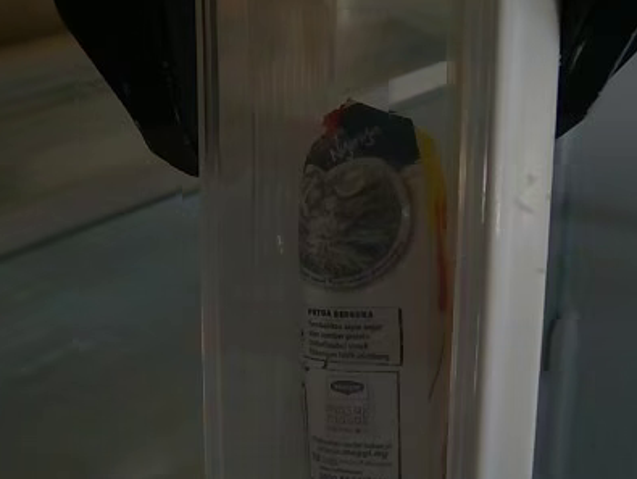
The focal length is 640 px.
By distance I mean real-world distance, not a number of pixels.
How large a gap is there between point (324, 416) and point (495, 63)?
6.8cm

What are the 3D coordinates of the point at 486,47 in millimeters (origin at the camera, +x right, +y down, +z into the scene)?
(19, -22, 74)

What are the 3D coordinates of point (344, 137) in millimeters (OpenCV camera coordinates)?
(4, -15, 99)

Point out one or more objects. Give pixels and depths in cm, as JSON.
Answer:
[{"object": "labelled packet", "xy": [365, 341], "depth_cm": 10.6}]

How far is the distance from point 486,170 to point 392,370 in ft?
0.134

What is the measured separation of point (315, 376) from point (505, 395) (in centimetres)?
3.7

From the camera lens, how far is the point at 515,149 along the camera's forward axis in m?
0.076

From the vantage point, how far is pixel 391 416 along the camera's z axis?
0.351 ft

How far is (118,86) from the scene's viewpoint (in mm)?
85

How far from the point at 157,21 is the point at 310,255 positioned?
4.7 centimetres

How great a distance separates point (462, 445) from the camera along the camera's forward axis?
0.303 ft

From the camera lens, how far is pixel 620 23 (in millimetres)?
75

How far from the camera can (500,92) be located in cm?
7.4

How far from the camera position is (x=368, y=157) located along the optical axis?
9.6 cm

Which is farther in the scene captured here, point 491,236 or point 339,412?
point 339,412

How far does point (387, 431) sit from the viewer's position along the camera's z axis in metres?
0.108

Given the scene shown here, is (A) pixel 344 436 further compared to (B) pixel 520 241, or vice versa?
(A) pixel 344 436

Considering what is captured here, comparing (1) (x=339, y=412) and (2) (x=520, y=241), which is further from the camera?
(1) (x=339, y=412)
